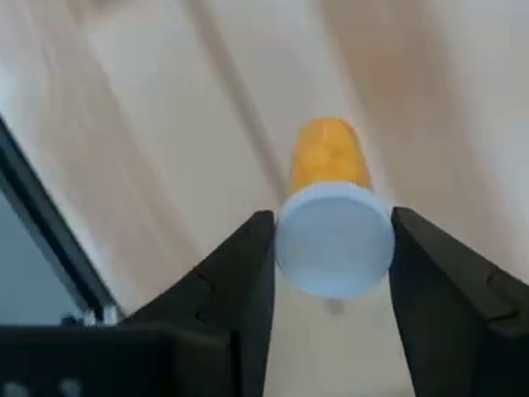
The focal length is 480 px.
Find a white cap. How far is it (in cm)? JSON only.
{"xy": [336, 240], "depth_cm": 9.8}
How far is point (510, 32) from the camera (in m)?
0.16
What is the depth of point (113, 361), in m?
0.04
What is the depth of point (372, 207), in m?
0.10
